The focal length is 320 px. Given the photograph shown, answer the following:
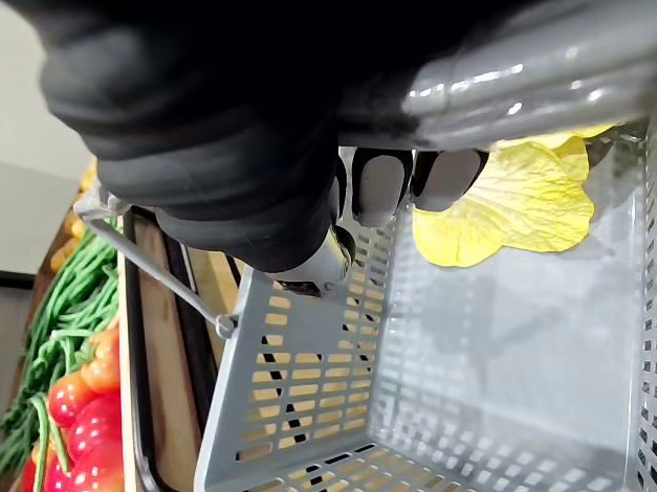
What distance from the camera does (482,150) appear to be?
3.53 inches

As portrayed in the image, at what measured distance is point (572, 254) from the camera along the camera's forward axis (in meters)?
0.255

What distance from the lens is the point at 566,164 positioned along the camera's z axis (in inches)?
9.91

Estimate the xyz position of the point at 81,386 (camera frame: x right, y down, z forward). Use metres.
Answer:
(-0.318, 0.181, 0.387)

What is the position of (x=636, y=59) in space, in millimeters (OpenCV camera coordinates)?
(44, -27, 46)

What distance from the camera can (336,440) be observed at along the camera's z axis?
0.286 meters

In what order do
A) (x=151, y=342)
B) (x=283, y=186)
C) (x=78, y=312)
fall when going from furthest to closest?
(x=78, y=312)
(x=151, y=342)
(x=283, y=186)

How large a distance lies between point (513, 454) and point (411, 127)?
29.3 centimetres

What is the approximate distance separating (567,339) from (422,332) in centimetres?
11.5

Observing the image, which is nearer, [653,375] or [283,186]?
[283,186]

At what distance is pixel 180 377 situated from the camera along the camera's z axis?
39.0 centimetres

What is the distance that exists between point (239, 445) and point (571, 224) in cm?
30.2

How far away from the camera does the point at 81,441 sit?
1.052 ft

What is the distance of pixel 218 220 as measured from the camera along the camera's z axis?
6.9 cm

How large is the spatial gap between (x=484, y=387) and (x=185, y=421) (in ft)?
1.030

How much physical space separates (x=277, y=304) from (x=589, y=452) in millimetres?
251

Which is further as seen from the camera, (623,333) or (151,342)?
(151,342)

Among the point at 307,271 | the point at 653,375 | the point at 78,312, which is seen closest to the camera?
the point at 307,271

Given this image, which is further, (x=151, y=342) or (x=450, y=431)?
(x=151, y=342)

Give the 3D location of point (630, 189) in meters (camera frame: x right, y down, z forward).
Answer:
(0.229, -0.042, 0.244)

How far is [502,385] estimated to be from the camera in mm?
267

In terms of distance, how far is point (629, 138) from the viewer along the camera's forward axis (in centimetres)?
24.8

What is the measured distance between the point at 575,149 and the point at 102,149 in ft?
0.995
